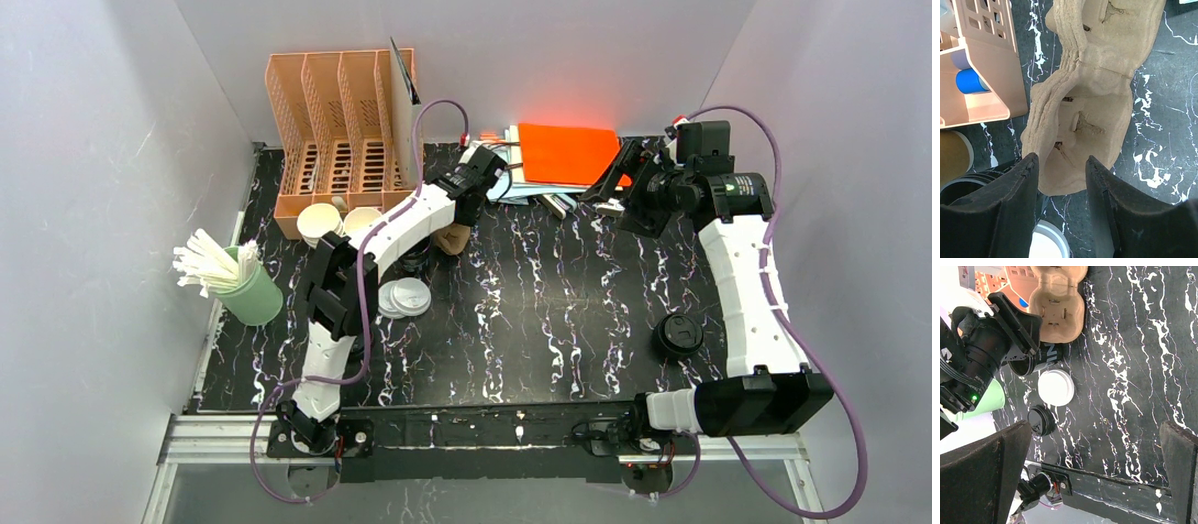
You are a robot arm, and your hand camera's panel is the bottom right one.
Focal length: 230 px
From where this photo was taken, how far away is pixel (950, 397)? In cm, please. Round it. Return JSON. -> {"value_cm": 29}
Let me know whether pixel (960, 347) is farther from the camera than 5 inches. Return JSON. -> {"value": true}
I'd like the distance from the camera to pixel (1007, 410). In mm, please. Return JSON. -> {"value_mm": 821}
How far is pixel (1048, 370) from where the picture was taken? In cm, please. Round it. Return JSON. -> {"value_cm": 61}
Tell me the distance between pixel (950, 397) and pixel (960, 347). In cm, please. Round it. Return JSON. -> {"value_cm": 6}
